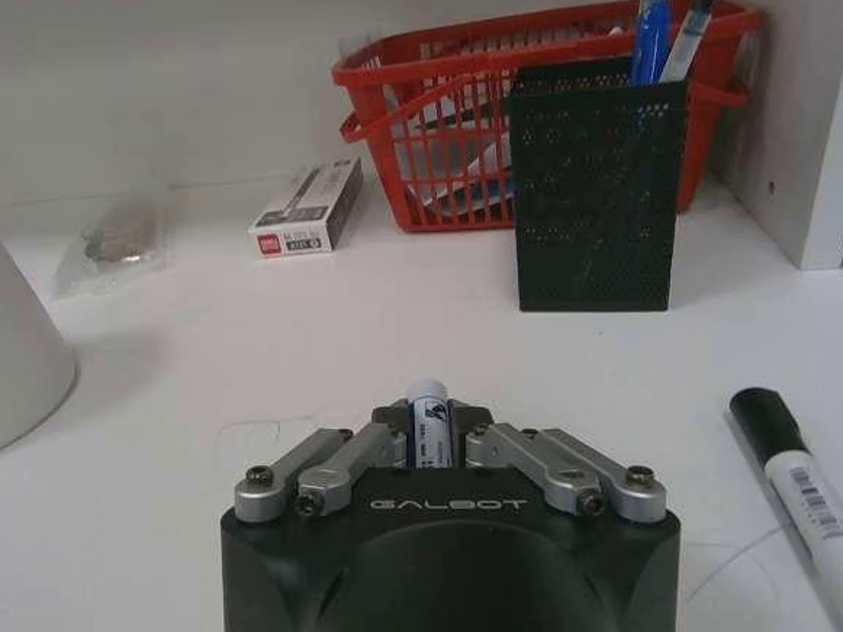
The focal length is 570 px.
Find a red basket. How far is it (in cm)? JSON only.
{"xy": [453, 96], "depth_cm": 32.5}
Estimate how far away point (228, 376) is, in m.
0.289
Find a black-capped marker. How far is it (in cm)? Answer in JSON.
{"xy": [800, 493], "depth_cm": 16.7}
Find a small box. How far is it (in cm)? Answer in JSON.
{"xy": [306, 208], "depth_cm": 41.6}
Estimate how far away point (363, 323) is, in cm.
31.2
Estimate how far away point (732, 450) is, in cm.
20.2
